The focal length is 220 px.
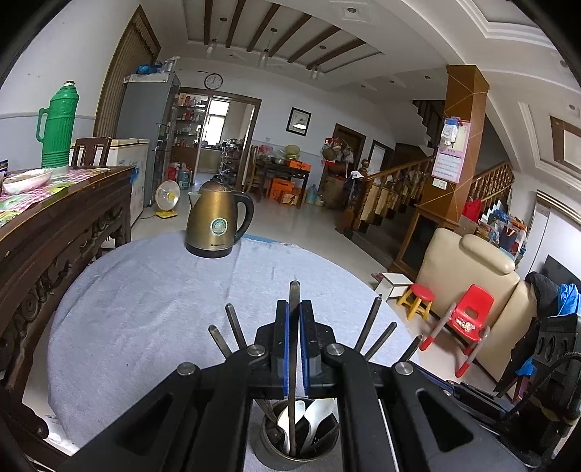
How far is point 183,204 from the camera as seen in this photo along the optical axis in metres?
2.794

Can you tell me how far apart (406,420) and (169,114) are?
349.4 centimetres

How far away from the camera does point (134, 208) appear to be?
6.074 ft

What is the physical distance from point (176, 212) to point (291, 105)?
10.650 feet

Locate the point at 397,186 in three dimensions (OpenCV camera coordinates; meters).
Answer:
(1.738, -1.017, 3.189)

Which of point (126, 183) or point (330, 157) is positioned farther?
point (330, 157)

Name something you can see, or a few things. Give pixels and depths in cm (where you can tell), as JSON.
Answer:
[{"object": "green thermos", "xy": [56, 127]}, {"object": "cloth-covered round table", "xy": [145, 290], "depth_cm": 41.0}, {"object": "metal cup", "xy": [275, 453]}, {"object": "red chair", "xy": [472, 312], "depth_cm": 120.1}, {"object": "carved wooden table", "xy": [54, 225]}, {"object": "brass-coloured electric kettle", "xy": [215, 221], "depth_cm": 58.6}]

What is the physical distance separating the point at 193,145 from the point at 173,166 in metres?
0.675

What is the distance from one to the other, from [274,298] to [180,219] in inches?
87.37

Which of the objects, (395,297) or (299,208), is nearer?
(395,297)

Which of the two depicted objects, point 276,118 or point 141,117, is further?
point 276,118

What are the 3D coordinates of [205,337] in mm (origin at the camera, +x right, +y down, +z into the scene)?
(-151, 158, 358)

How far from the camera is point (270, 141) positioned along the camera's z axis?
416.7 cm

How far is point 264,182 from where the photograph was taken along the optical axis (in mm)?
4118

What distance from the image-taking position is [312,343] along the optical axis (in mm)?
84

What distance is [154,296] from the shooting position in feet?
1.335

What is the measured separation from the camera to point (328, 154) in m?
4.655

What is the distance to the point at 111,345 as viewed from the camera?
0.850ft
